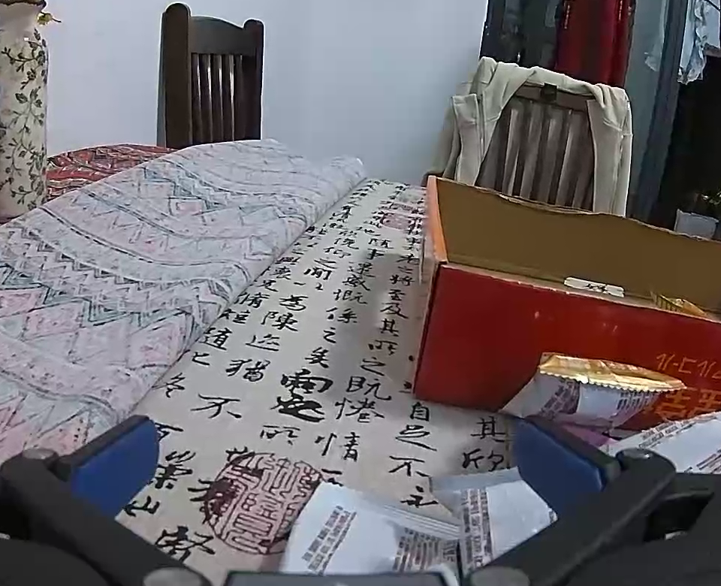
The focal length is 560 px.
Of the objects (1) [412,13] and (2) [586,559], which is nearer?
(2) [586,559]

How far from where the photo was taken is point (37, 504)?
0.238 ft

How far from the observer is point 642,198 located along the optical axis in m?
2.034

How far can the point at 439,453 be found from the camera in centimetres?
23.8

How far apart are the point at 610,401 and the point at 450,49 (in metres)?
1.911

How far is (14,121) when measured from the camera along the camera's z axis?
1.289ft

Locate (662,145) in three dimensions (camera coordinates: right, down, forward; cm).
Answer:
(116.9, -56.1, 189.4)

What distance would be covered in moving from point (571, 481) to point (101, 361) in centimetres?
21.3

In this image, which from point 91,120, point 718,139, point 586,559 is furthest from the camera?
point 718,139

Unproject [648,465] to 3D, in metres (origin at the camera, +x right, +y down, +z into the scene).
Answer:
(0.054, 0.032, 0.091)

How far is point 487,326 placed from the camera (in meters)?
0.251

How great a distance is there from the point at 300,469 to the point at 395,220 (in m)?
0.391

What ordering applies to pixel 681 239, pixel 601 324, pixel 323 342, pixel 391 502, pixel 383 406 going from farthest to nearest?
pixel 681 239 > pixel 323 342 > pixel 383 406 > pixel 601 324 > pixel 391 502

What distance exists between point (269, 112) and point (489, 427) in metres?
1.362

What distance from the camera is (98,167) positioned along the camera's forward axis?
61.6 centimetres

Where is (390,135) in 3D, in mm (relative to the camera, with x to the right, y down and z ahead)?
(107, -555, 1935)

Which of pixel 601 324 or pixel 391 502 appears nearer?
pixel 391 502

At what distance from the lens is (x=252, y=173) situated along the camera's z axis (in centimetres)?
59.1

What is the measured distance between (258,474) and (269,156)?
1.705 ft

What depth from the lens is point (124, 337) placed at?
263mm

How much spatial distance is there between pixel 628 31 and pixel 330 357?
1528mm

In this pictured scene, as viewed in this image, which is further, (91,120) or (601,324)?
(91,120)

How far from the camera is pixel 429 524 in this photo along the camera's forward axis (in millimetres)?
196
